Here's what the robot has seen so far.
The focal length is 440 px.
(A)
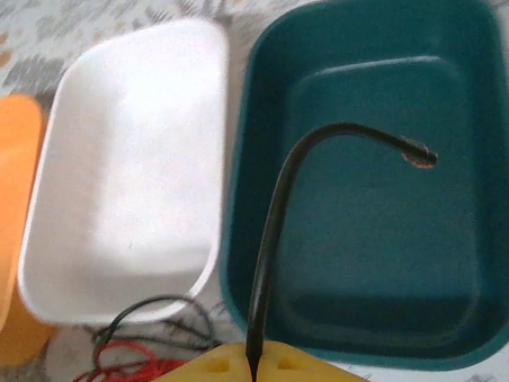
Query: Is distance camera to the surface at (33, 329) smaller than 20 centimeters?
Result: No
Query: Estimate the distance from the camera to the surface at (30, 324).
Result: I'd estimate 33.0 centimeters.
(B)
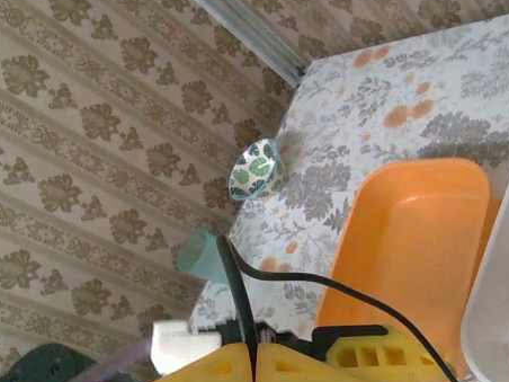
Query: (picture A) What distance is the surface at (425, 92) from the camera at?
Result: It's roughly 33.2 centimeters from the lens.
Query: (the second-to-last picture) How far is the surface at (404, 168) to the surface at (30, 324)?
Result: Somewhere around 30.3 centimeters.
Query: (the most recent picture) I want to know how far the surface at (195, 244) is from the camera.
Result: The depth is 71.0 centimeters.
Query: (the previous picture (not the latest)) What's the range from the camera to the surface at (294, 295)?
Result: It's 30.6 centimeters away.
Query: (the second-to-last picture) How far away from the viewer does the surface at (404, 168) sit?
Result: Around 31.6 centimeters.
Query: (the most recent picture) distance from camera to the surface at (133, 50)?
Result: Roughly 78.0 centimeters from the viewpoint.
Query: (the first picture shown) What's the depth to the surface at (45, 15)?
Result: Somewhere near 55.2 centimeters.
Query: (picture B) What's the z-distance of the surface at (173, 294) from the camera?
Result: Depth: 86.5 centimeters.
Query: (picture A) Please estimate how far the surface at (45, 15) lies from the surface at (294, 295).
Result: About 48.2 centimeters, straight-line.
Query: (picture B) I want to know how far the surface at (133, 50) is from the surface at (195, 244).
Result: Roughly 36.5 centimeters in a straight line.
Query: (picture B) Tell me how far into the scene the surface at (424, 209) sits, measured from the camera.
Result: About 53.9 centimeters.
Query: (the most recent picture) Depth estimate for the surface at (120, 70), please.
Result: Its depth is about 77.1 centimeters.
